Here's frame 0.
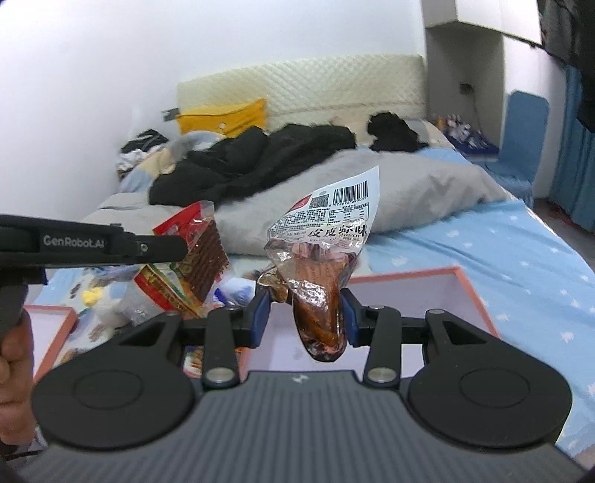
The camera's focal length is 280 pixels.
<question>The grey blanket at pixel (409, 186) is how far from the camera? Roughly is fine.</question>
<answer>Roughly 685 mm</answer>
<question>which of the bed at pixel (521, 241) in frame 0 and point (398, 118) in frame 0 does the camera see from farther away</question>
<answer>Point (398, 118) in frame 0</answer>
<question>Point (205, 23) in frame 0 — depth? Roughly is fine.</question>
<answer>Roughly 1524 mm</answer>
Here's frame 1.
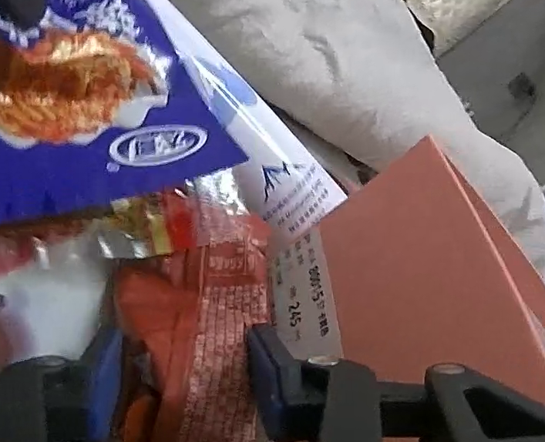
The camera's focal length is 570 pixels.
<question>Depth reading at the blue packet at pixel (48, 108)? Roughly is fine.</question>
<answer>Roughly 183 mm</answer>
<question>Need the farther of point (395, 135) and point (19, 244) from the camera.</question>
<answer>Point (395, 135)</answer>
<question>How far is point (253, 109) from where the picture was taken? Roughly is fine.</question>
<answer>Roughly 285 mm</answer>
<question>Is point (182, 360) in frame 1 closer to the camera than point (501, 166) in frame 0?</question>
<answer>Yes</answer>
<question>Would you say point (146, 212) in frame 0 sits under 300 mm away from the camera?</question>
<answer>No</answer>
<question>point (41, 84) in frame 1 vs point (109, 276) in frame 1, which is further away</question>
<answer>Point (109, 276) in frame 1</answer>
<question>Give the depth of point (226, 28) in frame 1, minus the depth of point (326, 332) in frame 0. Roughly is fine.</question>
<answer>287 mm</answer>
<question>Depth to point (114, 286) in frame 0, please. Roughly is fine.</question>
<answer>Roughly 496 mm</answer>
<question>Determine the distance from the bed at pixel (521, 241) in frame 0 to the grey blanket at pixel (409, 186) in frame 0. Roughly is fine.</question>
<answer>Roughly 371 mm</answer>
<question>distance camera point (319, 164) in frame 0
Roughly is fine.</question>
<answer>Roughly 885 mm</answer>
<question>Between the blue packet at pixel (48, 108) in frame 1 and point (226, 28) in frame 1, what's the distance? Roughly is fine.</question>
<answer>Roughly 258 mm</answer>
